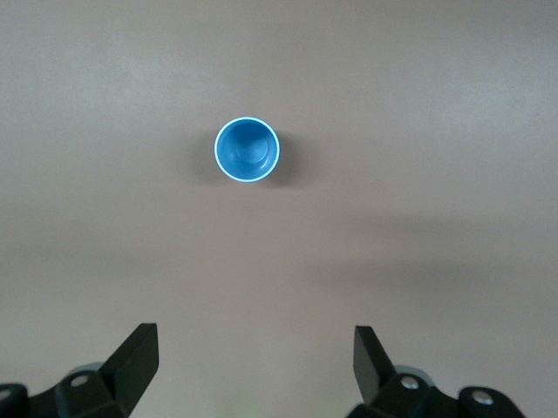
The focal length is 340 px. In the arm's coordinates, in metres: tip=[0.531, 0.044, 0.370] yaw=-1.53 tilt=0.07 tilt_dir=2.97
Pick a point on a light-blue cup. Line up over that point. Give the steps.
Light-blue cup: pixel (247, 143)
Where the gripper would land: (275, 204)
Gap right in the picture ≈ -0.040 m
Gap up in the picture ≈ 0.095 m
Picture right, in the arm's axes = (cos(yaw), sin(yaw)) = (cos(-1.53), sin(-1.53)) = (0.041, -0.999)
Picture up, in the arm's axes = (-sin(yaw), cos(yaw)) = (0.999, 0.041)
Move = gap right × picture right + gap up × picture up = -0.040 × (0.041, -0.999) + 0.095 × (0.999, 0.041) = (0.093, 0.044) m
Target = tip + move = (0.531, 0.044) + (0.093, 0.044) = (0.624, 0.088) m
Distance to move = √(0.093² + 0.044²) = 0.103 m
Lined up before the move (within 0.02 m)? 0.103 ≥ 0.02, so no
